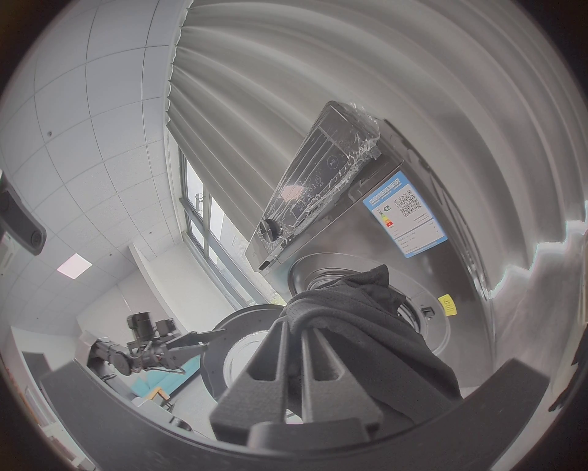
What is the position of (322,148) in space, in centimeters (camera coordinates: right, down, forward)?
(3.9, -12.2, 20.6)

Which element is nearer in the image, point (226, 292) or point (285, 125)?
point (285, 125)

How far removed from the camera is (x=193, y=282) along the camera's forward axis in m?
3.269

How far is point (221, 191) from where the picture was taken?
48.38 inches

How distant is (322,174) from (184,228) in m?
4.127

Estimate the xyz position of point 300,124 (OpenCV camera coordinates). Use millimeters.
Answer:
(29, -536, 675)

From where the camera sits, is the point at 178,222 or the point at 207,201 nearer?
the point at 207,201

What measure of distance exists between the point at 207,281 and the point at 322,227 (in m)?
3.978

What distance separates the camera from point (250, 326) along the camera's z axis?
460 mm

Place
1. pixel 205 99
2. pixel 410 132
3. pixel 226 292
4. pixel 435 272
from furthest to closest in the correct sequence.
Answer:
1. pixel 226 292
2. pixel 205 99
3. pixel 410 132
4. pixel 435 272

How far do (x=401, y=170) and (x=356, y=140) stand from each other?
0.066 meters

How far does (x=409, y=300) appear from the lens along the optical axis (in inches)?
9.65

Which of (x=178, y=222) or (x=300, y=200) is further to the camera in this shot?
(x=178, y=222)

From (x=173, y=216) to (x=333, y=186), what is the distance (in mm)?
3662

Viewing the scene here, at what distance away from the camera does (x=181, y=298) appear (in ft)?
9.692

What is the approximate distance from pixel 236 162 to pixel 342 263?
982 mm

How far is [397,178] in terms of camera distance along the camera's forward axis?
0.544 feet

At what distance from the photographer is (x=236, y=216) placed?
1250 mm

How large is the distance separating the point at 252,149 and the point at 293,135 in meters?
0.272

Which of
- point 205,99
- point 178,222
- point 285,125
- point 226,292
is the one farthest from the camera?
point 226,292

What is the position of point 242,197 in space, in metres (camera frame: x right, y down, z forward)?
(-0.381, -0.274, 1.106)

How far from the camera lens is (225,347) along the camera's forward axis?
0.415 meters

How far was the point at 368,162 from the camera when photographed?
6.90 inches
